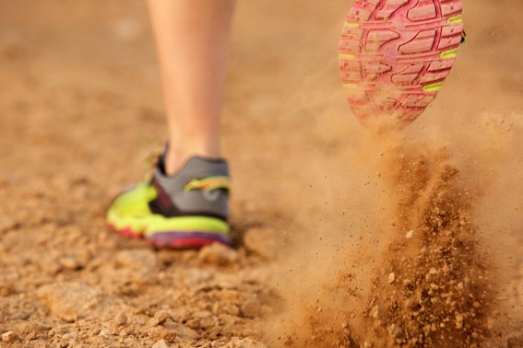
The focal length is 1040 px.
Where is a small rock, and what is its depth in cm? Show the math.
Pixel: (77, 301)
Edge pixels: (38, 295), (121, 307)
Apparent span = √((121 − 38)² + (307 − 295)²) = 84 px
Actual span ≈ 8.2 cm
Distance = focal length × actual span / apparent span = 1040 × 8.2 / 84 = 101.5 cm
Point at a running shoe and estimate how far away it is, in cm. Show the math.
Pixel: (176, 206)
Edge pixels: (107, 222), (228, 194)
Apparent span = √((228 − 107)² + (222 − 194)²) = 124 px
Actual span ≈ 14.2 cm
Distance = focal length × actual span / apparent span = 1040 × 14.2 / 124 = 119.1 cm
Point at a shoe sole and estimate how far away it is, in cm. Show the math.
Pixel: (172, 231)
Edge pixels: (108, 226), (227, 235)
Apparent span = √((227 − 108)² + (235 − 226)²) = 119 px
Actual span ≈ 13.6 cm
Distance = focal length × actual span / apparent span = 1040 × 13.6 / 119 = 118.9 cm
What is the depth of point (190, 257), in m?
1.165
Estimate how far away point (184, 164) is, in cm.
119.8
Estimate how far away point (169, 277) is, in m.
1.109
